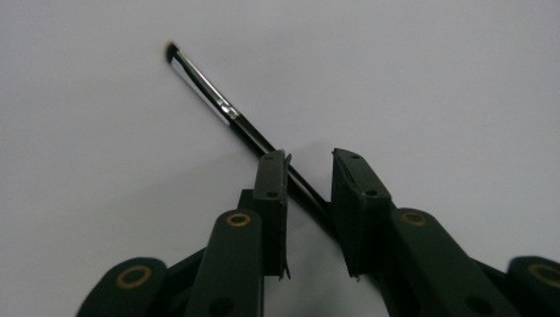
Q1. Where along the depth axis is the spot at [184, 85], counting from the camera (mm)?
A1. 127mm

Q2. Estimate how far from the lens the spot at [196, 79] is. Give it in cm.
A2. 12.8cm

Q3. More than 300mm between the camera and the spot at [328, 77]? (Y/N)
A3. N

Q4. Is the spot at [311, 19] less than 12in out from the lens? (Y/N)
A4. Y

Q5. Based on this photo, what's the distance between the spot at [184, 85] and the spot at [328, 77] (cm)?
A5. 6.7cm

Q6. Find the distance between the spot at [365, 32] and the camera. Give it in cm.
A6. 15.2cm

